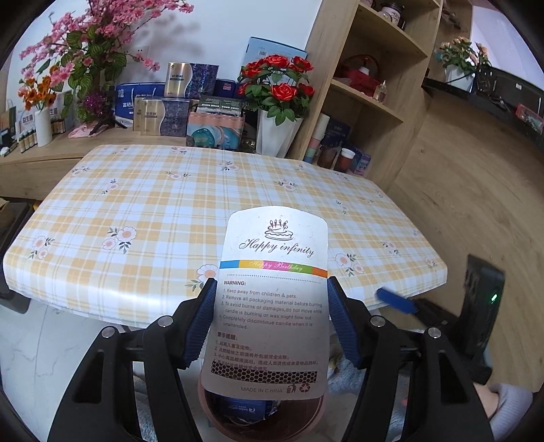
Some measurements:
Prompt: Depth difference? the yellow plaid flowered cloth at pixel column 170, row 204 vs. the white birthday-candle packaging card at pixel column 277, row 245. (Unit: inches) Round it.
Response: 11

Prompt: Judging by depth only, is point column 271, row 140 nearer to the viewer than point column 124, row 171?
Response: No.

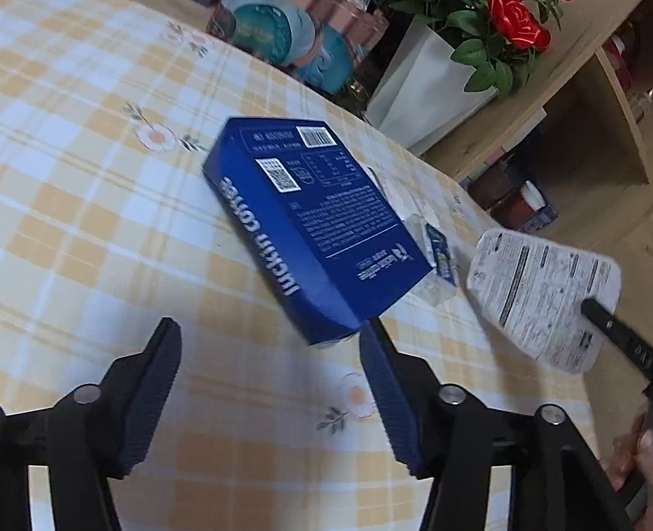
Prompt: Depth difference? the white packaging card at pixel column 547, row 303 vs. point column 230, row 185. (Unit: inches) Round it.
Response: 4

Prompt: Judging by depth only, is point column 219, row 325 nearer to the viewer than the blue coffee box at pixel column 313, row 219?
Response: Yes.

